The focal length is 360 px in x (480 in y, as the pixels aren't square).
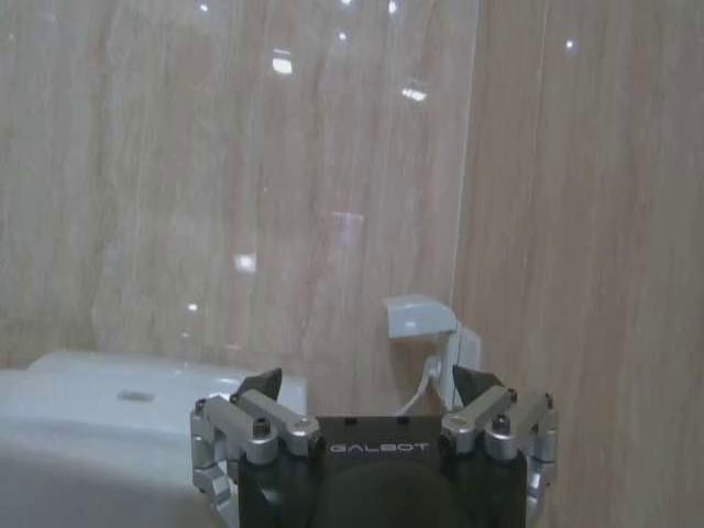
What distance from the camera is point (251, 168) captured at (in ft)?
2.046

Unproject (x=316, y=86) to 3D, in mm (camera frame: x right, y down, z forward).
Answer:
(-70, -245, 628)

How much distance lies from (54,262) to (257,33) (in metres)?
0.459

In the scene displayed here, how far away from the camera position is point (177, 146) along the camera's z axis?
2.009 ft

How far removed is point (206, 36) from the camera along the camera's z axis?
24.13 inches

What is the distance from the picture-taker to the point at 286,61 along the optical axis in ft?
2.049

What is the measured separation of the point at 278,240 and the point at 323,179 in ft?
0.374

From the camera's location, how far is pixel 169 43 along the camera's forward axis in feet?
1.997

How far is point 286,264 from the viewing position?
63.2cm

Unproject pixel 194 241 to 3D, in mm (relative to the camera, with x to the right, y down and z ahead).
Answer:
(-283, -37, 618)

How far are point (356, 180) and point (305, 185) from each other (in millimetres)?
92

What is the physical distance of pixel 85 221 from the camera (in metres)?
0.601

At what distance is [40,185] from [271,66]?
1.378ft

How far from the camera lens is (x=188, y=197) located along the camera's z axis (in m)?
0.615

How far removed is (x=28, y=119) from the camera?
0.589 m

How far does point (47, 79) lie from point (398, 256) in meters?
0.640

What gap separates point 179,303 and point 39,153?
0.978 ft

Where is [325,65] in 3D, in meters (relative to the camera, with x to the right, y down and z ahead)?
(-0.055, -0.273, 0.629)
